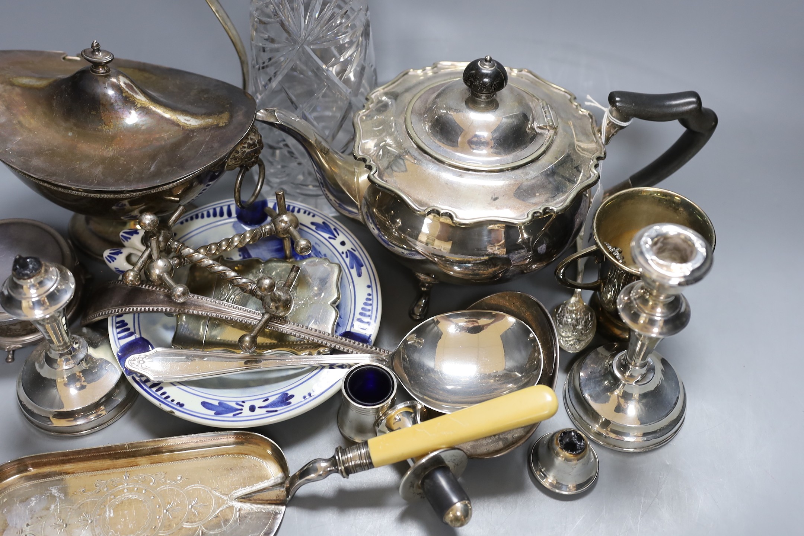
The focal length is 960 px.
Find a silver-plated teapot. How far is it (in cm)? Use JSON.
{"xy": [481, 165], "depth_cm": 48.8}
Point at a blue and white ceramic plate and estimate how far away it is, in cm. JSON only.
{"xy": [262, 384], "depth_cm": 51.6}
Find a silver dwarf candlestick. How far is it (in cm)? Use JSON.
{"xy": [638, 370], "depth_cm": 51.4}
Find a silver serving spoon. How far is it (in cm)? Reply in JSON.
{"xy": [417, 361], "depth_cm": 52.3}
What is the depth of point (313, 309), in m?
0.544
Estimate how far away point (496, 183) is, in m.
0.484
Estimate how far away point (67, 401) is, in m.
0.515
